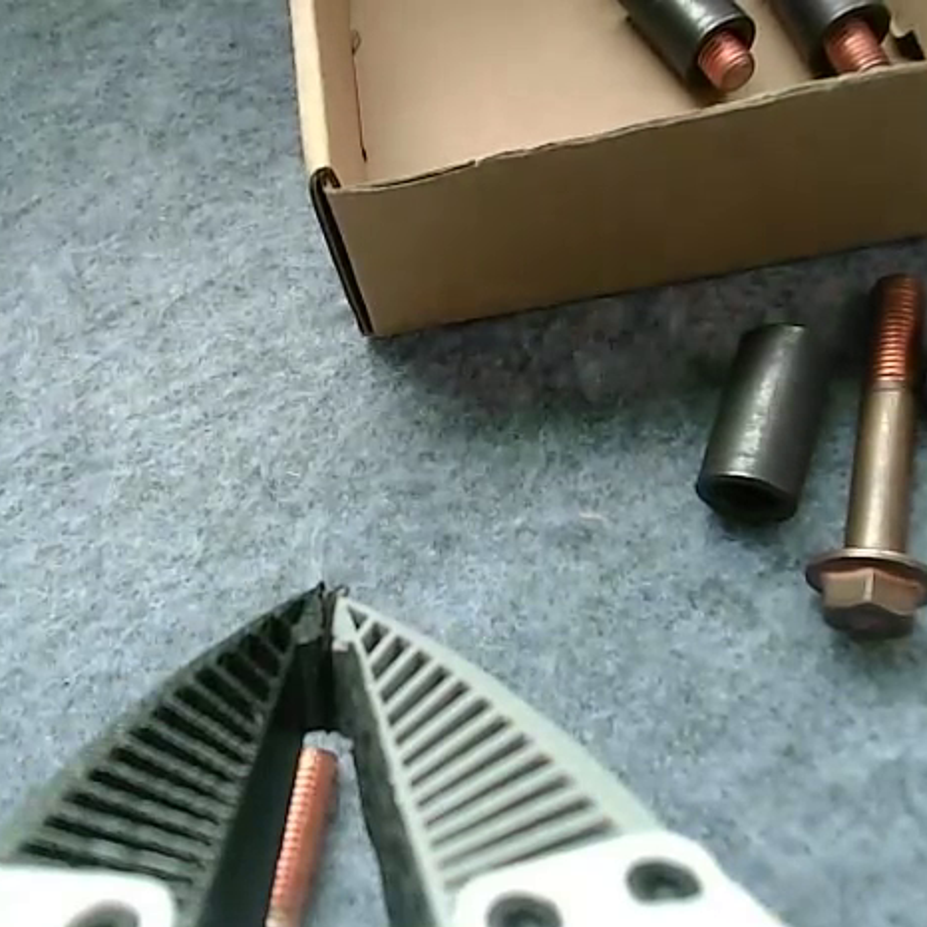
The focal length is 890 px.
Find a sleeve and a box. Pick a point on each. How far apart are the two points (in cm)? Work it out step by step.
Sleeve: pixel (762, 422), depth ≈ 16.3 cm
Box: pixel (619, 180), depth ≈ 16.4 cm
Offset across the image ≈ 5.1 cm
Depth offset = 16.4 - 16.3 = 0.1 cm
Total distance = √(offset across the image² + depth offset²) = √(5.1² + 0.1²) = 5.1 cm
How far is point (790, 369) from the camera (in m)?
0.17
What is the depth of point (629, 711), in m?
0.16
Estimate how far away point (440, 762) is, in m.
0.10
